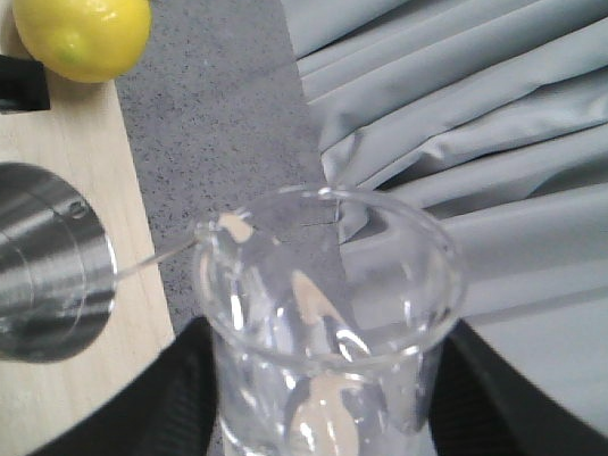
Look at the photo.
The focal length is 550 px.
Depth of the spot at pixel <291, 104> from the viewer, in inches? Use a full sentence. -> From the viewpoint of this photo, the spot at pixel <291, 104> is 24.7 inches away.
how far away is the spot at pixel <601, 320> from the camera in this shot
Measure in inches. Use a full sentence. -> The camera is separated from the spot at pixel <601, 320> by 22.7 inches.
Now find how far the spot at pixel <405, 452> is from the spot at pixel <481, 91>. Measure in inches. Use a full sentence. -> A string stretched from the spot at pixel <481, 91> to the spot at pixel <405, 452> would measure 19.8 inches.
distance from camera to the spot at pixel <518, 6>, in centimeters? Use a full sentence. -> The z-distance from the camera to the spot at pixel <518, 6> is 54.6 centimeters.
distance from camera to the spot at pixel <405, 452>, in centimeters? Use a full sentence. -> Along the camera's viewing axis, the spot at pixel <405, 452> is 11.7 centimeters out.
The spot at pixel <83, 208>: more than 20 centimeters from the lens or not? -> no
